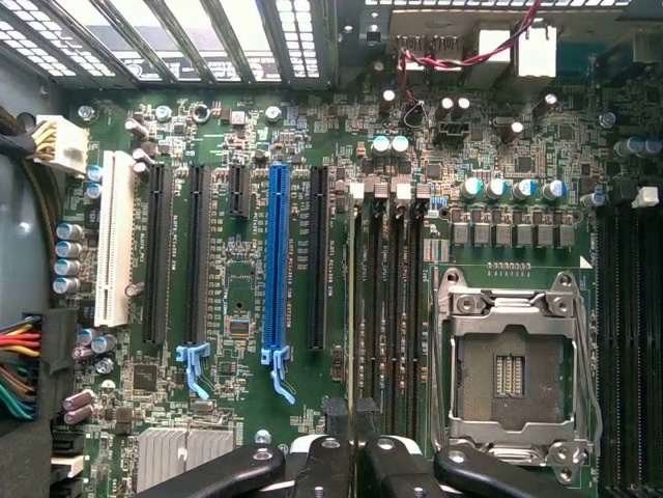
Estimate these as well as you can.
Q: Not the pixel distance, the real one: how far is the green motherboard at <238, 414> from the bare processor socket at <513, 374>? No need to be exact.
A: about 14cm
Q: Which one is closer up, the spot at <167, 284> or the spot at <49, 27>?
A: the spot at <49, 27>
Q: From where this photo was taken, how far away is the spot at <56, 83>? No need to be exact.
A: about 21cm
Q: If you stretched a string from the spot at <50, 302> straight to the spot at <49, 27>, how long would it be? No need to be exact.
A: about 13cm
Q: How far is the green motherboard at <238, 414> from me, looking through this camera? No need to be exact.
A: about 21cm
